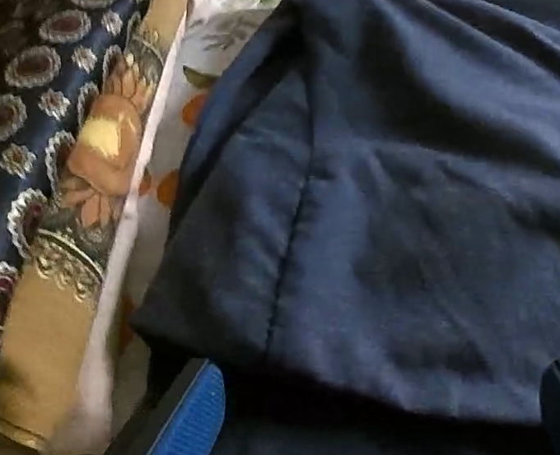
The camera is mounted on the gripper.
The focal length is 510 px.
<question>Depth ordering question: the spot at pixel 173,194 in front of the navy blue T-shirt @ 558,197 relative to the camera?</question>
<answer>no</answer>
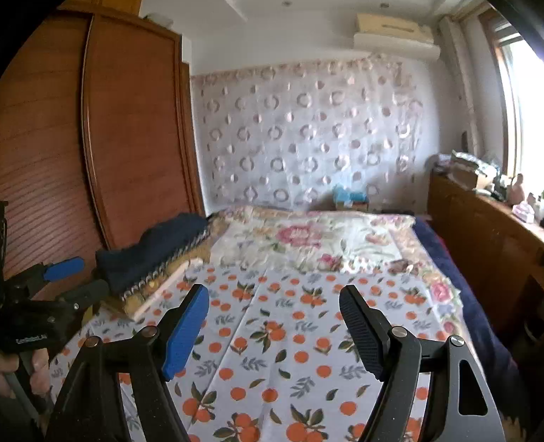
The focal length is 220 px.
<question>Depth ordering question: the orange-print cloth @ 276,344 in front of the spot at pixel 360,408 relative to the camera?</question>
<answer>no</answer>
